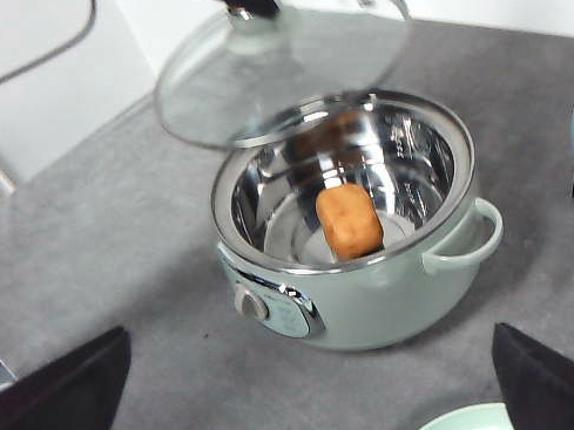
Operator: depth of the point at (x=344, y=210)
A: 235 mm B: 114 mm C: 484 mm
Robot: C
Operator: Need depth of the point at (x=542, y=192) from the camera.
A: 557 mm B: 380 mm C: 815 mm
Robot: A
Operator: Estimate how far the point at (x=511, y=89) lies from the point at (x=80, y=73) in the physical scene.
A: 1213 mm B: 371 mm C: 671 mm
Robot: A
Operator: How far is the point at (x=511, y=89) from where the picture was taken?
A: 688 mm B: 450 mm
Robot: A
